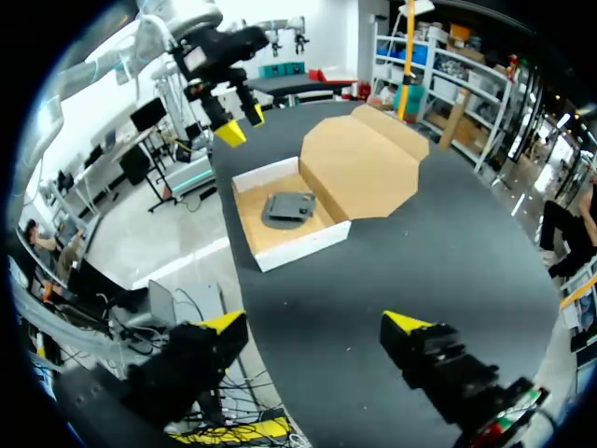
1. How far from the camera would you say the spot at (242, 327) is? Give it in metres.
Estimated at 0.093 meters.
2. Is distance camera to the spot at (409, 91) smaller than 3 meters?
Yep.
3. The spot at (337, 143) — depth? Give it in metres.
Maybe 0.338 meters.
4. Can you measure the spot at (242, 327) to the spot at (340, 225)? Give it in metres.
I get 0.211 meters.
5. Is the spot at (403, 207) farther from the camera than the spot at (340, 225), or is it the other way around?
My answer is the spot at (403, 207).
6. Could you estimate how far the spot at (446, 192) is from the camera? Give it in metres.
Around 0.381 meters.
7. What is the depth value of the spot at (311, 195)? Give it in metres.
Maybe 0.343 meters.
